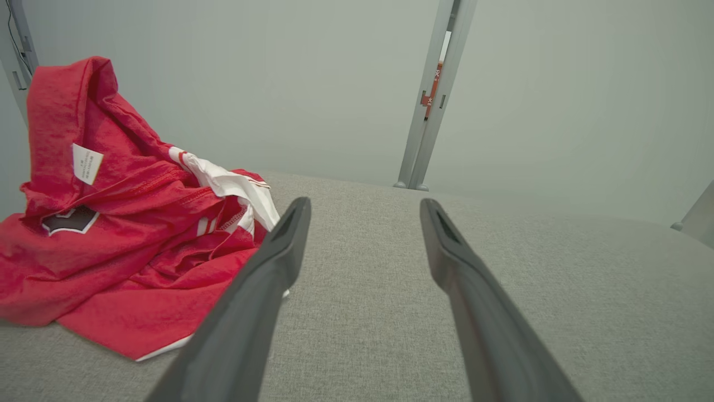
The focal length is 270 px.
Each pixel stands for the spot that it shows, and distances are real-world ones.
direct distance the point at (462, 113)–the point at (462, 23)	207 millimeters
camera range to the point at (164, 280)	226 millimeters
the point at (462, 23) z-depth	610 millimeters
